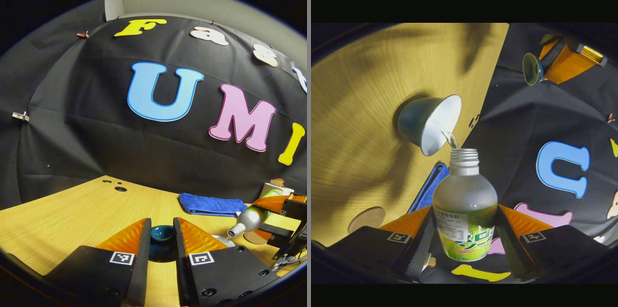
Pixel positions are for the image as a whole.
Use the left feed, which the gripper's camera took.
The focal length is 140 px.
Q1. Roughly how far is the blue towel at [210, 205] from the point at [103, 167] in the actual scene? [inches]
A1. 21 inches.

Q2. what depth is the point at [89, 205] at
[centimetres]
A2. 33 centimetres.

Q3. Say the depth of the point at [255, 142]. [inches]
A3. 21 inches.

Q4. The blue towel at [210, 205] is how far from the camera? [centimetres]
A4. 47 centimetres.

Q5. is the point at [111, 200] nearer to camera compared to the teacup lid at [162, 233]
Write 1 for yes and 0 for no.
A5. 0

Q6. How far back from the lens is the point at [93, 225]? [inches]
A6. 9 inches.

